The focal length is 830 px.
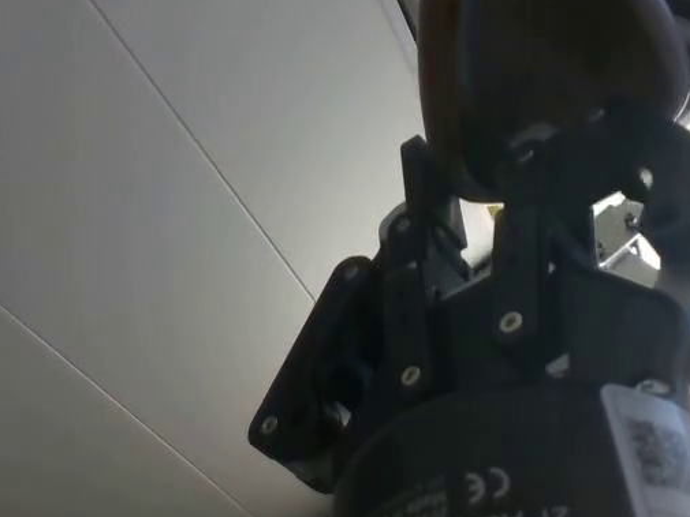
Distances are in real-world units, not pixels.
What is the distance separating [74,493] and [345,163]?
37.12 inches

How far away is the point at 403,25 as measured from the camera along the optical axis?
155.4 centimetres

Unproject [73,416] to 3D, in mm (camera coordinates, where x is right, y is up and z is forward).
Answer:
(-554, -323, 1705)

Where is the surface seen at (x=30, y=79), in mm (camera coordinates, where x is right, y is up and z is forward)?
(-473, 269, 1266)

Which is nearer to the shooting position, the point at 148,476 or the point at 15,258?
the point at 15,258

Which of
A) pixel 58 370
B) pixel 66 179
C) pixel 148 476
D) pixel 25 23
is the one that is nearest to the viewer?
pixel 25 23

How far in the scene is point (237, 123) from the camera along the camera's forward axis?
59.04 inches

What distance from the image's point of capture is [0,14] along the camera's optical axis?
119.3 centimetres

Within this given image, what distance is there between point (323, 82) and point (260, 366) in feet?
2.28

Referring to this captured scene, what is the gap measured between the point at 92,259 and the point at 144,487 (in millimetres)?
697

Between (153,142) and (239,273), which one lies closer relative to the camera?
(153,142)

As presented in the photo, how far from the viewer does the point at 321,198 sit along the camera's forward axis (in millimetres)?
1700

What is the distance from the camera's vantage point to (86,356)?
1633 mm

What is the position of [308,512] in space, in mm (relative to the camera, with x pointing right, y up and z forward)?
(-106, -729, 2387)

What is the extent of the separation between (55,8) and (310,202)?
632 mm

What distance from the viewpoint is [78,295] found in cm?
153.6

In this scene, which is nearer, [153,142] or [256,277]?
[153,142]

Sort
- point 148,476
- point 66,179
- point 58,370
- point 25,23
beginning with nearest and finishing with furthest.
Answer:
point 25,23, point 66,179, point 58,370, point 148,476

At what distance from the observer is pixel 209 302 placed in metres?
1.71

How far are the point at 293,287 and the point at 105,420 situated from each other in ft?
1.58

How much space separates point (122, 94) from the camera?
1.36 meters

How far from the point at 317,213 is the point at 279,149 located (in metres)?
0.19

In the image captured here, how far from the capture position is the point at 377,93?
1622 mm
